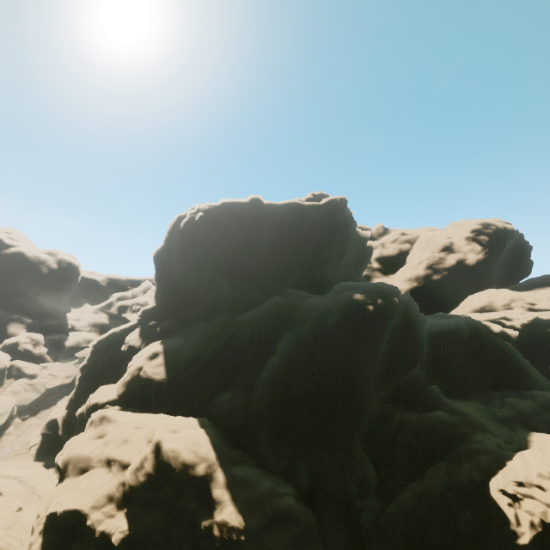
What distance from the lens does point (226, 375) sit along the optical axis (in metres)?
37.5

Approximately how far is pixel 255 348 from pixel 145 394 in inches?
615

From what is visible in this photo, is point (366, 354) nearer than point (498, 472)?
No

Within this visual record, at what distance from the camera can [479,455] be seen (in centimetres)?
2184

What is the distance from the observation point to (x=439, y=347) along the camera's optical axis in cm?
3653

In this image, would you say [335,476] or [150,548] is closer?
[150,548]

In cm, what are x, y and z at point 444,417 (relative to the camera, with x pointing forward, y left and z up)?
(2670, -1648, -1381)

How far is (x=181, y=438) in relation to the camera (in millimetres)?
24703

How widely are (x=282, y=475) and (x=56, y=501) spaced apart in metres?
18.4

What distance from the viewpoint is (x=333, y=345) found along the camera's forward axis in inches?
1182

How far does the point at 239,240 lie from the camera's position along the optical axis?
4697cm

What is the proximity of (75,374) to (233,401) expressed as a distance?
57374mm

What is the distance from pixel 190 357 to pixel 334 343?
69.3 ft

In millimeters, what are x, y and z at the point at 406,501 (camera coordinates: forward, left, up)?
(21938, -10523, -18064)

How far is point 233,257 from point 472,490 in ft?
129

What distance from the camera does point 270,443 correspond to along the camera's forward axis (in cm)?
2880

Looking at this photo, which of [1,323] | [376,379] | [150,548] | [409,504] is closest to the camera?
[150,548]

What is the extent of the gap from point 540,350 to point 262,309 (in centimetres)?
4353

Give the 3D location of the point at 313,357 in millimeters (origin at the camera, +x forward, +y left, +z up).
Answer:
(30328, -4218, -9146)

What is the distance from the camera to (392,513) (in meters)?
22.5

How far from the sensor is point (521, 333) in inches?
1677

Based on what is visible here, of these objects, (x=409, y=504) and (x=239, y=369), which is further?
(x=239, y=369)

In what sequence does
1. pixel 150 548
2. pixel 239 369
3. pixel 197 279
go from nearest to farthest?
pixel 150 548 → pixel 239 369 → pixel 197 279
